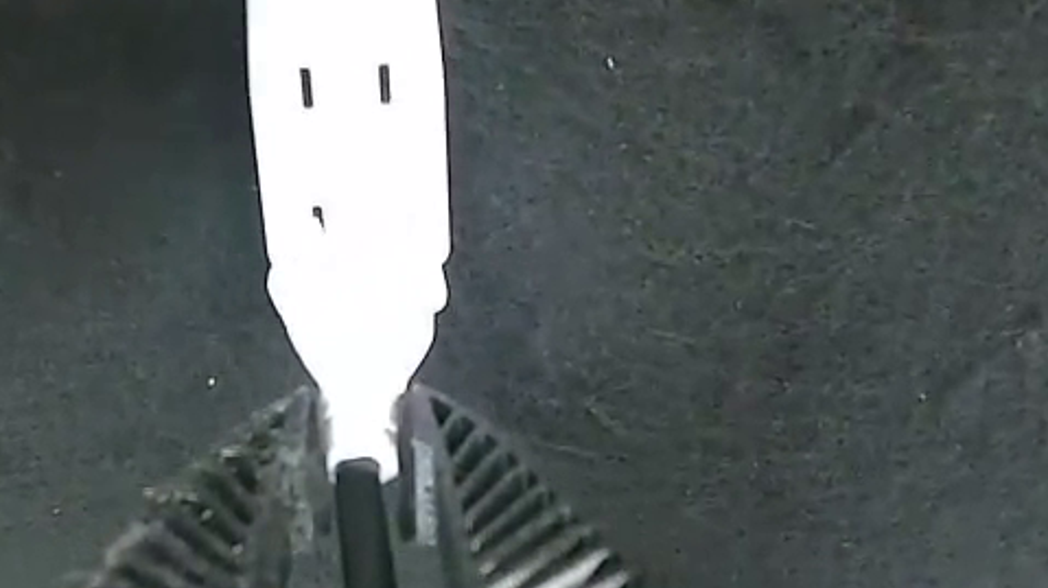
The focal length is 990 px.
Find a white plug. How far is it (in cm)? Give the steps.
Location: (346, 81)
Endpoints: (261, 197), (446, 185)
Apparent span = sqrt((446 - 261)**2 + (197 - 185)**2) = 185 px
Real span ~ 2.7 cm
Depth = focal length * real span / apparent span = 990 * 2.7 / 185 = 14.4 cm
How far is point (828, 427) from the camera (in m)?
0.206
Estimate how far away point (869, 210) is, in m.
0.185
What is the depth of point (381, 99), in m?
0.144
